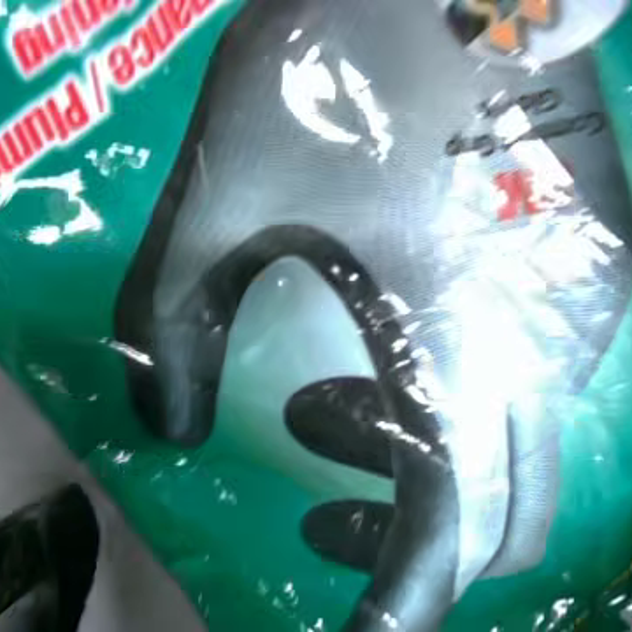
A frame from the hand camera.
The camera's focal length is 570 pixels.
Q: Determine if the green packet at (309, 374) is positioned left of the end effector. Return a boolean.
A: true
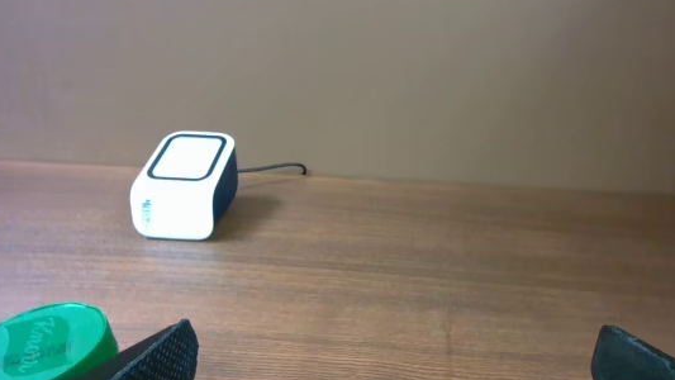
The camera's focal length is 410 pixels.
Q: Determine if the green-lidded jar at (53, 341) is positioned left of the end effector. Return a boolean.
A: true
